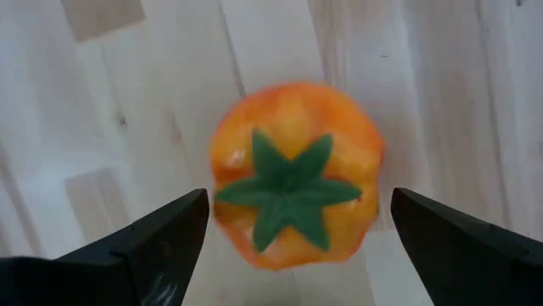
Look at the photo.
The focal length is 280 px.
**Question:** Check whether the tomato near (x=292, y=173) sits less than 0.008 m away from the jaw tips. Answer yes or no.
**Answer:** No.

